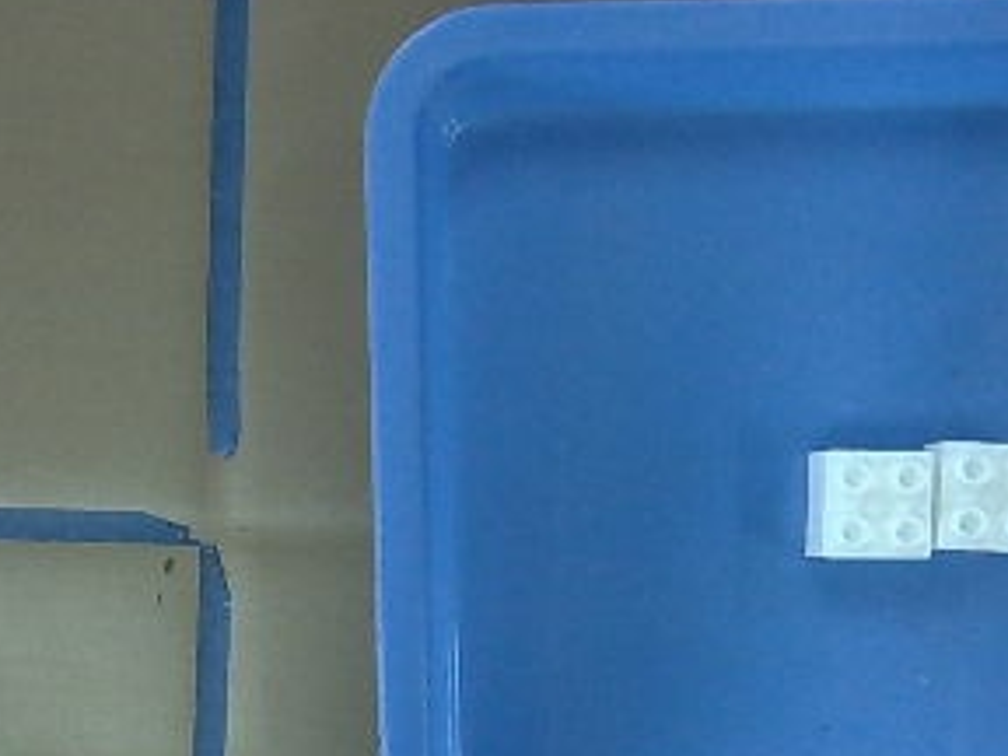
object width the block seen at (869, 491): 36 millimeters.
